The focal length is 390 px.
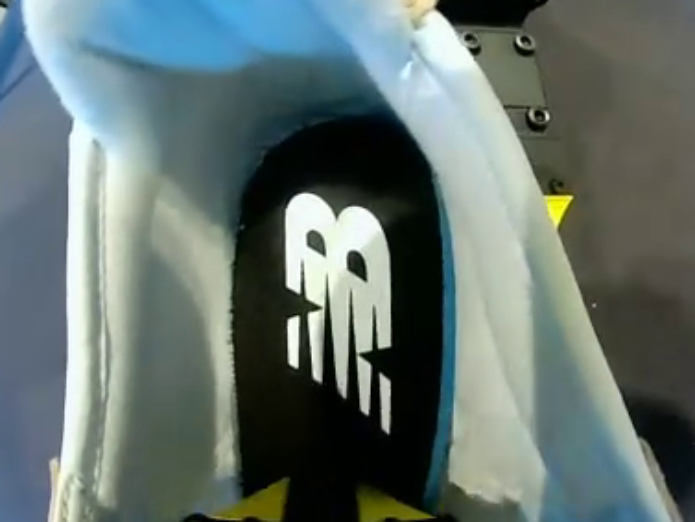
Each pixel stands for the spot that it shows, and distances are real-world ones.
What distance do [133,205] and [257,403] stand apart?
0.07 meters

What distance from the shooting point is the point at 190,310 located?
9.2cm

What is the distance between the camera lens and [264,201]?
10.9 cm

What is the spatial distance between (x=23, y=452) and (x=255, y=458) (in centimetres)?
20.7

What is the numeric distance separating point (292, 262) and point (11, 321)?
218 mm

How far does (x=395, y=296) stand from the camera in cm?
9.0

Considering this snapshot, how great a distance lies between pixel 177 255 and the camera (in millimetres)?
87

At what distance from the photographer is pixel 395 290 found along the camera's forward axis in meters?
0.09

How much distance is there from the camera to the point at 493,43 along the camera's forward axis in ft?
0.26

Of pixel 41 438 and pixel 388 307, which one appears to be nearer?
pixel 388 307

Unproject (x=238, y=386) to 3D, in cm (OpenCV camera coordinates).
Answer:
(-3.2, 3.6, 10.6)

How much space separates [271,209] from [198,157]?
28mm

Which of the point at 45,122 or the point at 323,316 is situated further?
the point at 45,122

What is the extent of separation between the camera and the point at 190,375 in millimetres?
91

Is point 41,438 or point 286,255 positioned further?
point 41,438

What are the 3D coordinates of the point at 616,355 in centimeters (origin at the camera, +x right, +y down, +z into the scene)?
(9.4, 2.7, 10.9)

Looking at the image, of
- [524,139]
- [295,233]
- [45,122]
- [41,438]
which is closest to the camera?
[524,139]

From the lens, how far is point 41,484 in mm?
159

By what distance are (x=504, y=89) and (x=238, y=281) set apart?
8.7 cm

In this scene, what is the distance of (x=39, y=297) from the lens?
173mm

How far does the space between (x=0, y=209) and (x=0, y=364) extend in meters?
0.11

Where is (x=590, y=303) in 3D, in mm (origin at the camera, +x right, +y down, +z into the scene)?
(83, 10, 114)

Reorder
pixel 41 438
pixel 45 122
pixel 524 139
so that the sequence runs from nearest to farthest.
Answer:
1. pixel 524 139
2. pixel 41 438
3. pixel 45 122
